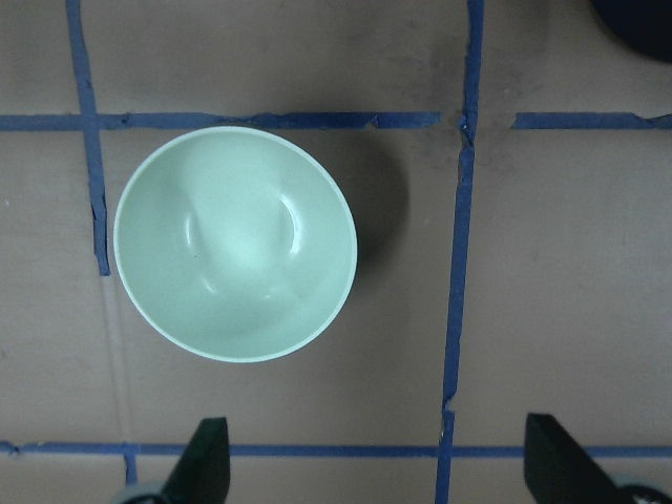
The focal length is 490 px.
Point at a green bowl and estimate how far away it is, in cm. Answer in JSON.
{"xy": [236, 238], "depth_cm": 31.7}
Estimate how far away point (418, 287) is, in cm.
32.8
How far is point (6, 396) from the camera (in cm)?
35.5
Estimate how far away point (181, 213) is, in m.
0.31
